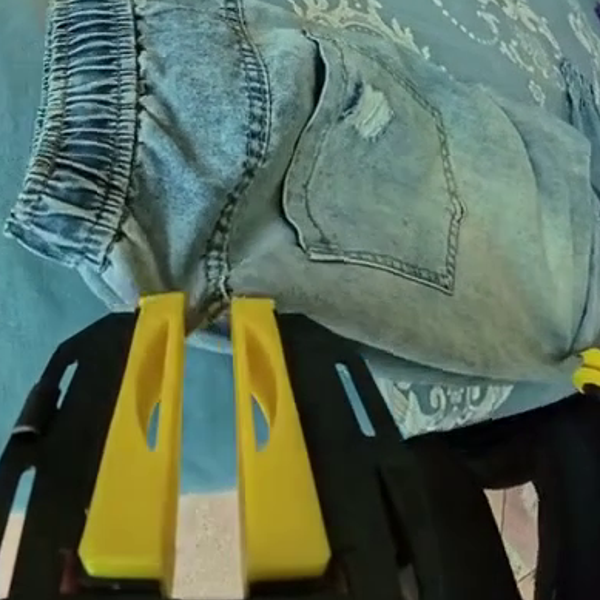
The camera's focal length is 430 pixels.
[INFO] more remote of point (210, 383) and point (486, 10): point (486, 10)
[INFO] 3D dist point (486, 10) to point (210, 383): 754 millimeters
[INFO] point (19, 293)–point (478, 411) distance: 413 millimeters
